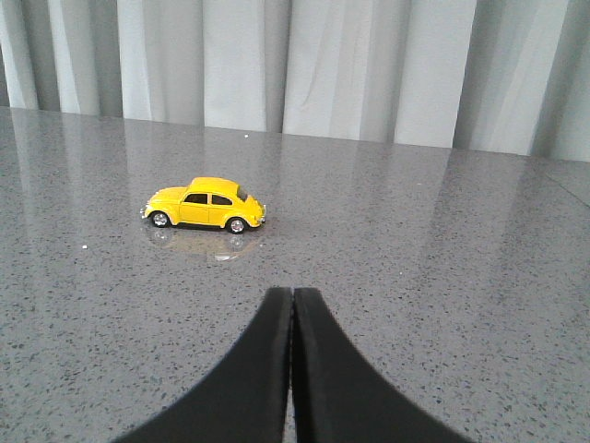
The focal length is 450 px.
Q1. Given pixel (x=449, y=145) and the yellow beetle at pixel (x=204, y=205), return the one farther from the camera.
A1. Pixel (x=449, y=145).

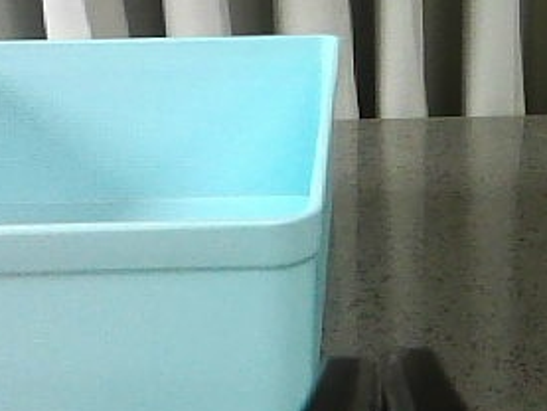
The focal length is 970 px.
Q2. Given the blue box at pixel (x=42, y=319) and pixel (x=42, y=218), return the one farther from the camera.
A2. Pixel (x=42, y=218).

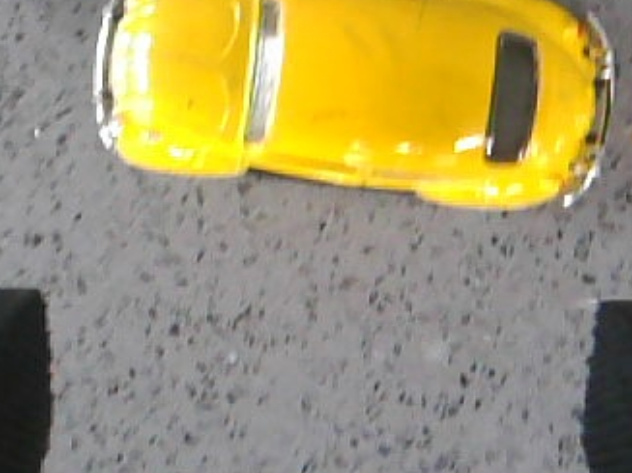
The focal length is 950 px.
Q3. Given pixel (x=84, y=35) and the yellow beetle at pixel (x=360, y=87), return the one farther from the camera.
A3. Pixel (x=84, y=35).

